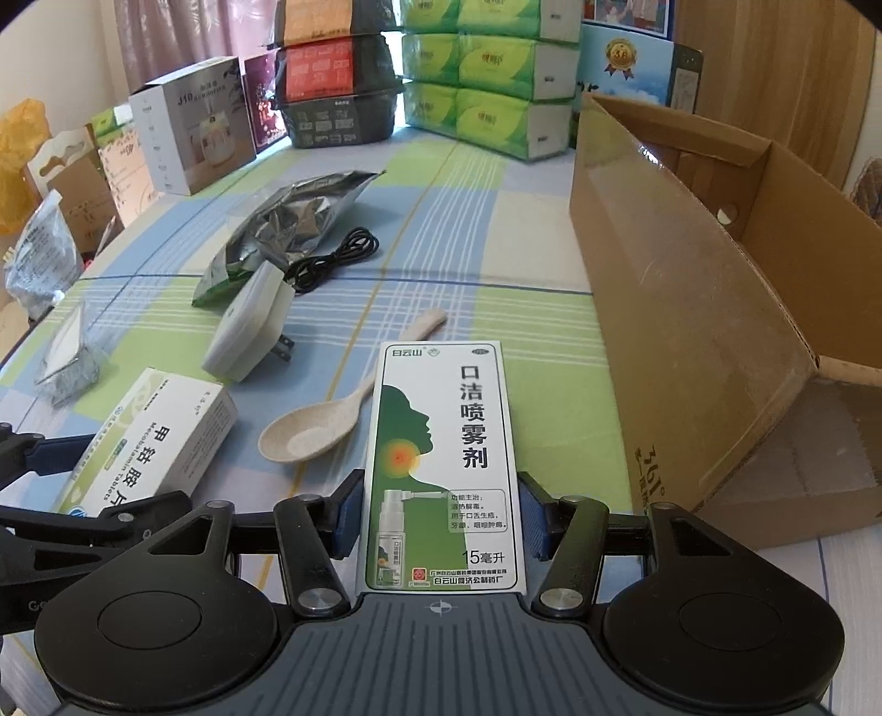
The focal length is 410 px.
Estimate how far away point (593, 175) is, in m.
0.266
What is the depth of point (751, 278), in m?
0.090
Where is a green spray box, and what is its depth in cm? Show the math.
Pixel: (442, 508)
Edges: (366, 466), (515, 467)
Size in pixels = √((515 − 366)² + (467 − 466)²) = 149 px
Actual size ≈ 4.9 cm
Distance = focal length × actual size / size in pixels = 410 × 4.9 / 149 = 13.5 cm
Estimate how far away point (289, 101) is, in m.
0.467
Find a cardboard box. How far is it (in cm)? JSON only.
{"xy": [191, 115], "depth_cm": 39.7}
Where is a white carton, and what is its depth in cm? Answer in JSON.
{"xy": [163, 433], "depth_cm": 17.4}
